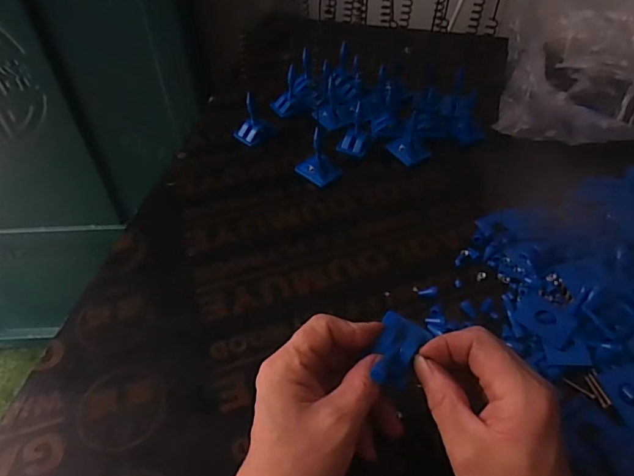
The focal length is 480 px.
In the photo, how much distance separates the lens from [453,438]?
0.865ft

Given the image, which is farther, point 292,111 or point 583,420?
point 292,111

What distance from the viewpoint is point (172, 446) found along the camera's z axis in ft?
1.11

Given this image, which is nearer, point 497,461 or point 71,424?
point 497,461

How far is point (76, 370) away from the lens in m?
0.38

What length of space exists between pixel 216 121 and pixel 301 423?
0.43m

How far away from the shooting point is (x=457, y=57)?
586 mm

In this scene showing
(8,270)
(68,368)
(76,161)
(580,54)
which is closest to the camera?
(68,368)

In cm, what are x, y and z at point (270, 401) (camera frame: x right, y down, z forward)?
(-2.6, 9.0, 26.4)

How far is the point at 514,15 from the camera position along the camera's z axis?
550mm

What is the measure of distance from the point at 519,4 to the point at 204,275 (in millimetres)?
468

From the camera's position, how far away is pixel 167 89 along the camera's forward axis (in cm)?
76.3

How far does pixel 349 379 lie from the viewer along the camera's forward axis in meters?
0.28

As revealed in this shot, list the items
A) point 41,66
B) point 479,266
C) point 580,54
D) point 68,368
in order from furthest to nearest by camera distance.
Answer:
point 41,66 > point 580,54 > point 479,266 > point 68,368

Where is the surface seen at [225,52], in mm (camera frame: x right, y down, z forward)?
(-147, -297, 763)

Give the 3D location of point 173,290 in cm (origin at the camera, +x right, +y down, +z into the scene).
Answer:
(-12.9, 4.7, 42.8)

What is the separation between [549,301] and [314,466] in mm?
265

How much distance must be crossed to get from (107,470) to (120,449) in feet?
0.05

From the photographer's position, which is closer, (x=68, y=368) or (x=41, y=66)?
(x=68, y=368)

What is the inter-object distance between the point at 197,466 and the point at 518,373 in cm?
22.1

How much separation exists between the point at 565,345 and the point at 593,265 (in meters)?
0.09

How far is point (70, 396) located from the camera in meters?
0.36

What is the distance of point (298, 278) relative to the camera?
439 mm
